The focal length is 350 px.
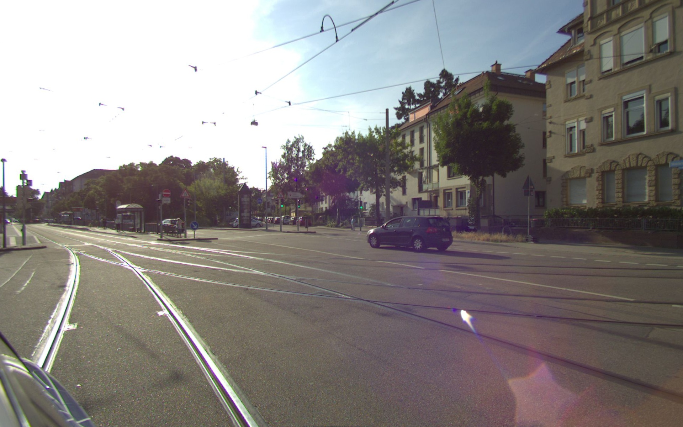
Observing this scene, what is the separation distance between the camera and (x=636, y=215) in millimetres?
16727

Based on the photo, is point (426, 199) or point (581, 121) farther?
point (426, 199)

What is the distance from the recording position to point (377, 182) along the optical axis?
35.0 m

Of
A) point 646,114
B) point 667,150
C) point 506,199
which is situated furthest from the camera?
point 506,199

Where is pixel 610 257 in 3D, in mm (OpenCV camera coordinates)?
(8802, 1420, 11371)

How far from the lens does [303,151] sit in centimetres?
6770

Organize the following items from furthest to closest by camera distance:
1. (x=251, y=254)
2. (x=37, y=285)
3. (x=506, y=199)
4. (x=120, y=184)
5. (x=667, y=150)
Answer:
(x=120, y=184) → (x=506, y=199) → (x=667, y=150) → (x=251, y=254) → (x=37, y=285)

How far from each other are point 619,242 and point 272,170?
57.6 metres

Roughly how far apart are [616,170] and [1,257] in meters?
30.9

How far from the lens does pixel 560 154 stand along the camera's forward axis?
26.2 metres

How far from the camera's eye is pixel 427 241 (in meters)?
13.9

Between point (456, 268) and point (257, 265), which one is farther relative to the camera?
point (257, 265)

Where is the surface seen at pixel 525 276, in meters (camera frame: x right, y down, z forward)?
(4.25, 1.40, 7.95)

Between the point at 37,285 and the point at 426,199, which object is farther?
the point at 426,199

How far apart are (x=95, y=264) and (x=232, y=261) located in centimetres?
436

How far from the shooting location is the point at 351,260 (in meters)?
11.3

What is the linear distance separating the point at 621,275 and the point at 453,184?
1091 inches

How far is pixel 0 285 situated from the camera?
7837 millimetres

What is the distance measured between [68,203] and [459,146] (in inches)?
3138

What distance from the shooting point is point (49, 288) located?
7.48 m

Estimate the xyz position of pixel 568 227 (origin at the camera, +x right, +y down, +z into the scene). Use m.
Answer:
(12.59, 0.79, 19.24)

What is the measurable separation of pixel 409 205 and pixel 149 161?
61768mm

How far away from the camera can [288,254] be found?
13395 millimetres
